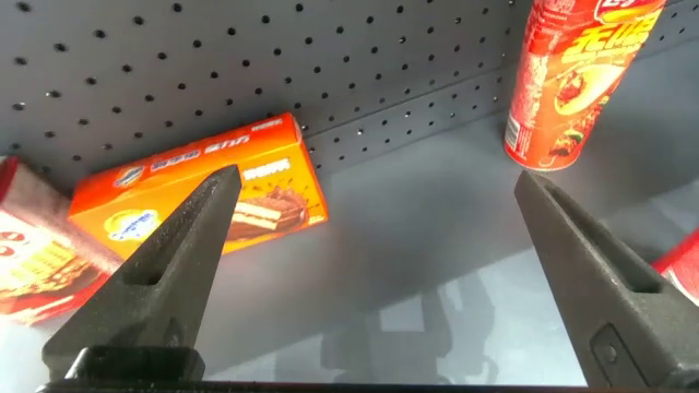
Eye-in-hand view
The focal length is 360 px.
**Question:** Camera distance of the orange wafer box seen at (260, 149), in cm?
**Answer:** The depth is 26.8 centimetres.

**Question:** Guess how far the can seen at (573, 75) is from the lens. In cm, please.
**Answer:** The depth is 26.8 centimetres.

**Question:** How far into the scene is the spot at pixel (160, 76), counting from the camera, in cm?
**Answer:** Depth: 25.4 centimetres.

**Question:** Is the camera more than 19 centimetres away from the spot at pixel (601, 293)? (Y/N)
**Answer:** N

